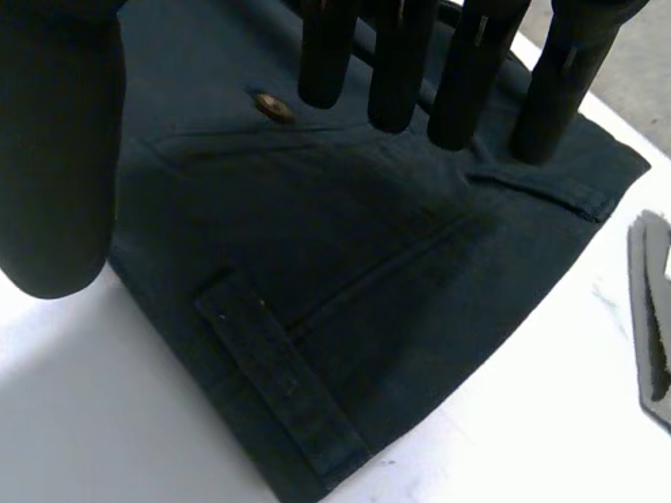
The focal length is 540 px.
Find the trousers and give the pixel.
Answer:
[336,280]

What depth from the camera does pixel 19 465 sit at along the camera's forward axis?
0.115 m

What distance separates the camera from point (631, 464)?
0.737ft

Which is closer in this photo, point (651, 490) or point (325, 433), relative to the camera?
point (325, 433)

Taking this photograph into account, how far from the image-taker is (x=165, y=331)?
152mm

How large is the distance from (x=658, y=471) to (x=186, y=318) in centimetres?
21.2

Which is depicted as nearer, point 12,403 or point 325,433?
point 12,403

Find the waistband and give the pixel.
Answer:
(284, 375)

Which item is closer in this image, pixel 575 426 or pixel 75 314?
pixel 75 314

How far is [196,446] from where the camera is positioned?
0.137 meters

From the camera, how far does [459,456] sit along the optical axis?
18.0 centimetres

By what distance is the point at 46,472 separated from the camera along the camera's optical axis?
0.383 feet

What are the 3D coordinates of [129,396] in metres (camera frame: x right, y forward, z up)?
(-0.054, 0.136, -0.038)

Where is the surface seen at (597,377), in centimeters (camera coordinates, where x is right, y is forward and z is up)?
(12.2, 25.1, -5.9)

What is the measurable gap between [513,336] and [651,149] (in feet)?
1.508

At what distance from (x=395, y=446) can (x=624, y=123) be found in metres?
0.560

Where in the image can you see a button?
[275, 104]

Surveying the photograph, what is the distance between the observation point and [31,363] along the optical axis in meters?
0.129

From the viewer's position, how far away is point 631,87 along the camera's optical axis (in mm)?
593

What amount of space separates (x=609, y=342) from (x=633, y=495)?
0.084 m
